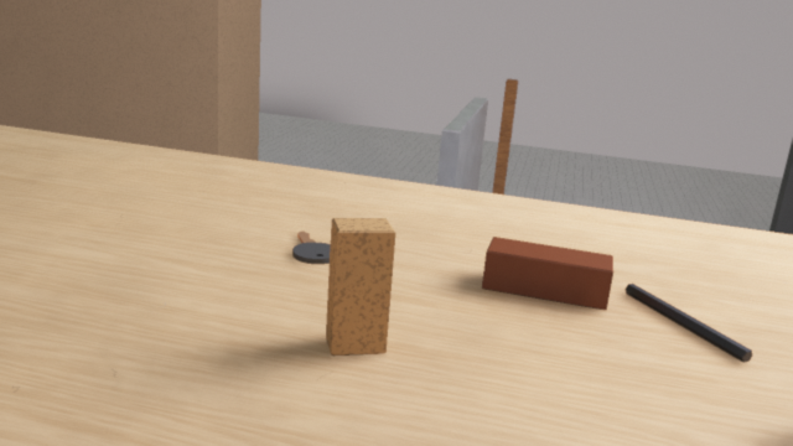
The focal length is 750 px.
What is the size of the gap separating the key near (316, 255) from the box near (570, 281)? 3.0 in.
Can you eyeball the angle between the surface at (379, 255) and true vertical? 0 deg.
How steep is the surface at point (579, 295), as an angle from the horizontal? 90 deg.
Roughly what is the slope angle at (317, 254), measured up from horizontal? 3 deg.
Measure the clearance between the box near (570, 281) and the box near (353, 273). 2.9 in.
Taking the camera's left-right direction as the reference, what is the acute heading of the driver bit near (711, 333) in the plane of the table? 65 deg.
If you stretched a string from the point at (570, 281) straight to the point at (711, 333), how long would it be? 2.5 in.
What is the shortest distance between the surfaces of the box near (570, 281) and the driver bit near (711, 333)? 0.3 in.
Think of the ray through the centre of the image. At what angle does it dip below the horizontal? 19 deg.
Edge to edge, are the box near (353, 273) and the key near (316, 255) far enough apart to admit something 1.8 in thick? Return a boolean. True
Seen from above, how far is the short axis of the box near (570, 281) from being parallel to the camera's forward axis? 15 deg.
